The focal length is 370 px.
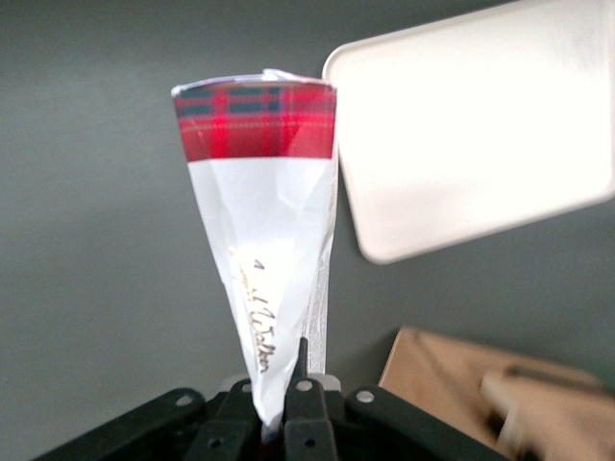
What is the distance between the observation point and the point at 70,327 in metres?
0.476

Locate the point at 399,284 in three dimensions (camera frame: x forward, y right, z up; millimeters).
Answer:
(522, 125, -69)

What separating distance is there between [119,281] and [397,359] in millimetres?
367

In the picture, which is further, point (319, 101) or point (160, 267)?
point (160, 267)

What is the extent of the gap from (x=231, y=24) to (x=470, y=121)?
0.310 meters

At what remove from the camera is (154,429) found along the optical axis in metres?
0.096

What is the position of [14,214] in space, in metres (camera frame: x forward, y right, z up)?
(0.436, -0.347, 0.025)

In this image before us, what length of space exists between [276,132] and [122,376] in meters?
0.523

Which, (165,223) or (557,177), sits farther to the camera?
(557,177)

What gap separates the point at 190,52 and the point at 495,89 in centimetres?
37.0

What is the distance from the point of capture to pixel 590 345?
0.583m

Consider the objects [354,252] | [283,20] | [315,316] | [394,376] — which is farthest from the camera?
[354,252]

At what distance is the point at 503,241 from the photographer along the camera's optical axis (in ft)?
1.718

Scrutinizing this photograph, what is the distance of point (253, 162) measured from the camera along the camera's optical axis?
0.318ft

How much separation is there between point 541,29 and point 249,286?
0.532 m

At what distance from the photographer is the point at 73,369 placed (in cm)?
49.1

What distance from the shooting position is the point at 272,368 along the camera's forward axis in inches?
4.24

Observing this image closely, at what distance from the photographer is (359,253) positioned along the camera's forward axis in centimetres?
50.3

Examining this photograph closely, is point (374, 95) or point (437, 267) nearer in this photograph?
point (374, 95)

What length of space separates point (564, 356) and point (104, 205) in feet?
2.298

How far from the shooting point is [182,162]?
44.6 cm

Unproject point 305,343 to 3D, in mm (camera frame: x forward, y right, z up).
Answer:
(144, -2, -42)

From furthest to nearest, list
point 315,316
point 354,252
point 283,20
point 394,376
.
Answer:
point 354,252
point 394,376
point 283,20
point 315,316
